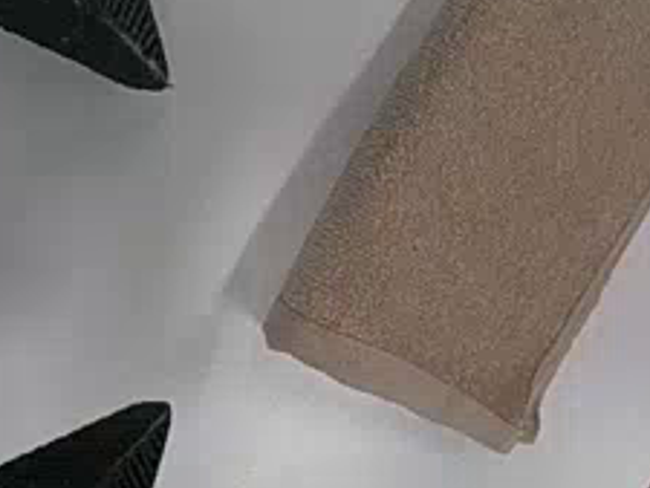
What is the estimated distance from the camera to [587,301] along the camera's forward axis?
0.973 ft

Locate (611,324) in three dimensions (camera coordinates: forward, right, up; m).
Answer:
(0.330, 0.159, -0.045)

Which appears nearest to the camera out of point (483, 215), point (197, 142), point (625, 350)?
point (197, 142)

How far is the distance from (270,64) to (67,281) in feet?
0.304

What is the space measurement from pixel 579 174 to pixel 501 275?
58 millimetres

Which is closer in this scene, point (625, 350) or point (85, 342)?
point (85, 342)

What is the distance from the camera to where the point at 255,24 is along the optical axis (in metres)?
0.205

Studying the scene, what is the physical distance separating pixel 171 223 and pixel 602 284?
21.0 cm

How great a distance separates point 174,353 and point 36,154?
0.078 metres

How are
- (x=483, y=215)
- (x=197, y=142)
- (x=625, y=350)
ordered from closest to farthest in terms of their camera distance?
(x=197, y=142)
(x=483, y=215)
(x=625, y=350)

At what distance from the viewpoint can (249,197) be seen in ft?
0.724

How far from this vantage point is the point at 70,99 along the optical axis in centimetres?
19.1

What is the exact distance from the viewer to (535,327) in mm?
284

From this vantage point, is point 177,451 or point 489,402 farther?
point 489,402

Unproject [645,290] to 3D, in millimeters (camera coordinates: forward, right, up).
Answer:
(335, 182, -26)

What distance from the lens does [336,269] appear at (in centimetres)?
22.5

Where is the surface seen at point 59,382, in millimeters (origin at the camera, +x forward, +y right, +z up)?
(212, -83, -44)

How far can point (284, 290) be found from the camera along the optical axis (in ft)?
0.748

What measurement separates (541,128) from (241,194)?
12.4cm

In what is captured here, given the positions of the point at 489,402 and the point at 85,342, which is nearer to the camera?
the point at 85,342

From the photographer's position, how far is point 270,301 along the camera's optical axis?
23.5cm

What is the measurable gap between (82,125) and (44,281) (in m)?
0.048

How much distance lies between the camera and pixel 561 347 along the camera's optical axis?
0.976 ft
